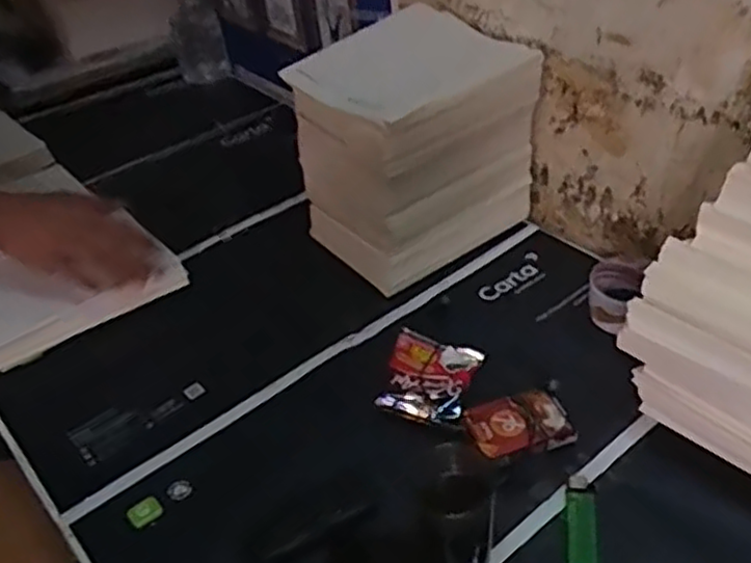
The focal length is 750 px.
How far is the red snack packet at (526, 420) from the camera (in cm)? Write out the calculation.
Edge pixels: (470, 437), (567, 413)
Physical span ≈ 9.0 cm
Apparent span = √((567 − 470)² + (437 − 413)²) = 100 px
Depth = focal length × physical span ÷ apparent span = 750 × 9.0 ÷ 100 = 67.5 cm
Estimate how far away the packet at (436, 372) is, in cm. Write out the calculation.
Edge pixels: (390, 356), (470, 384)
Physical span ≈ 8.2 cm
Apparent span = √((470 − 390)² + (384 − 356)²) = 85 px
Depth = focal length × physical span ÷ apparent span = 750 × 8.2 ÷ 85 = 72.4 cm
